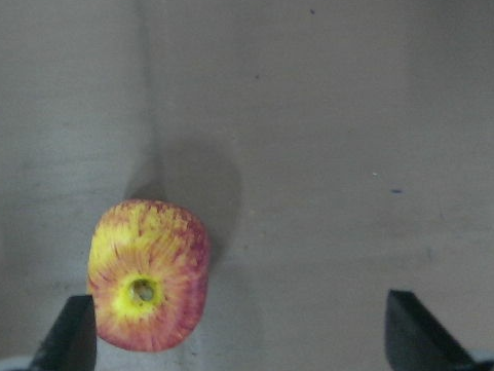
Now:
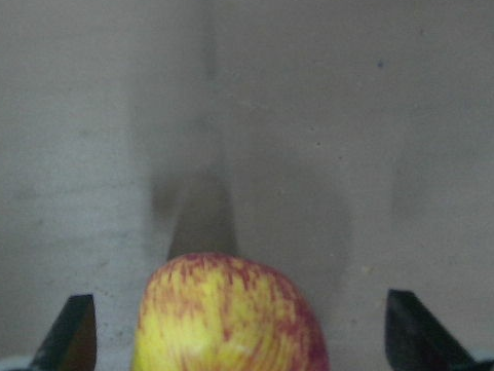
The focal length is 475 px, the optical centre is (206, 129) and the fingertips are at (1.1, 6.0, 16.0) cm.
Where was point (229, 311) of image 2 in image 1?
[144, 222]
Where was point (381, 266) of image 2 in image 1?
[263, 210]
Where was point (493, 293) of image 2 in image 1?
[335, 225]
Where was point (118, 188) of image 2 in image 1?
[89, 160]
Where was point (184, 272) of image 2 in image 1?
[123, 205]
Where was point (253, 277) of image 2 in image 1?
[164, 208]
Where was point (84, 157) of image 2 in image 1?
[66, 140]
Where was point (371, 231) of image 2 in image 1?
[255, 187]
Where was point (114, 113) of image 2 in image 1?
[86, 111]
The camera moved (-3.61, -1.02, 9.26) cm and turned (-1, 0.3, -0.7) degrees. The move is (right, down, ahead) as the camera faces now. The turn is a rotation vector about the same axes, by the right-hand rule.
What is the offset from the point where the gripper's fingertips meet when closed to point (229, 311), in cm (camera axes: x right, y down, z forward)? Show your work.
Match in image 1: (144, 222)
Lens distortion: small
Corrected for the turn = (144, 222) rotated by (1, -0.3, 0.7) degrees = (141, 213)
Parallax in y = 213 - 311 = -98 px
Pixels from centre = 213 - 129 = 84 px
Depth = (focal length × move down - pixels from centre × move ahead) / parallax = (475 × (-1.02) - 84 × 9.26) / (-98) = (-484.5 - 777.84) / (-98) = -1262.34 / (-98) = 12.9 cm
Right of the camera = (x - centre x) × depth / focal length = (229 - 206) × 12.9 / 475 = 0.6 cm
Down from the camera = (y - centre y) × depth / focal length = (311 - 129) × 12.9 / 475 = 4.9 cm
From the fingertips = (right, down, depth) - fingertips = (0.6, 4.9, 12.9) - (1.1, 6.0, 16.0) = (-0.5, -1.1, -3.1) cm
Is that point where the fingertips would close? maybe
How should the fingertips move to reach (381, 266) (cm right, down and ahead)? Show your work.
Match in image 1: (263, 210)
Lens distortion: small
Corrected for the turn = (263, 210) rotated by (1, -0.3, 0.7) degrees = (259, 202)
Parallax in x = 259 - 381 = -122 px
Pixels from centre = 259 - 206 = 53 px
Depth = (focal length × move right - pixels from centre × move ahead) / parallax = (475 × (-3.61) - 53 × 9.26) / (-122) = (-1714.75 - 490.78) / (-122) = -2205.53 / (-122) = 18.1 cm
Right of the camera = (x - centre x) × depth / focal length = (381 - 206) × 18.1 / 475 = 6.7 cm
Down from the camera = (y - centre y) × depth / focal length = (266 - 129) × 18.1 / 475 = 5.2 cm
From the fingertips = (right, down, depth) - fingertips = (6.7, 5.2, 18.1) - (1.1, 6.0, 16.0) = (5.6, -0.8, 2.1) cm
Is that point where the fingertips would close? no
